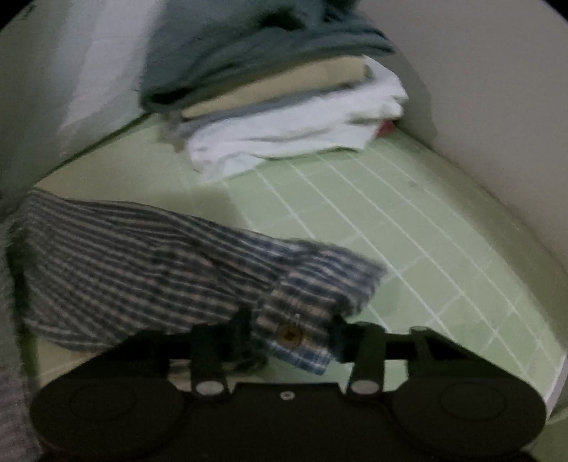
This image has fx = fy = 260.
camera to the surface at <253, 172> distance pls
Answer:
About 0.276 meters.
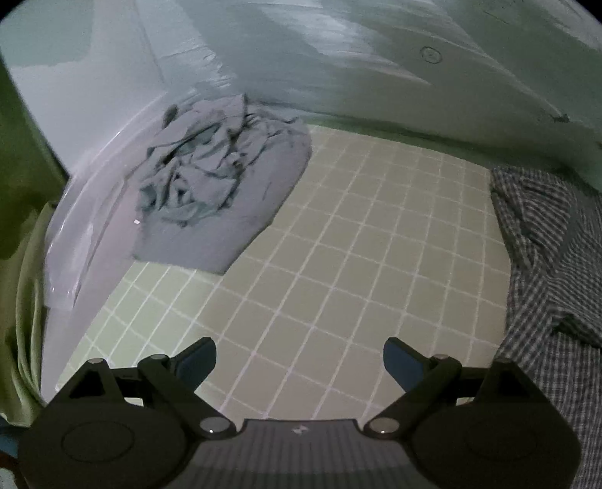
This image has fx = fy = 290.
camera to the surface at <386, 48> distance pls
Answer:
About 0.328 meters.
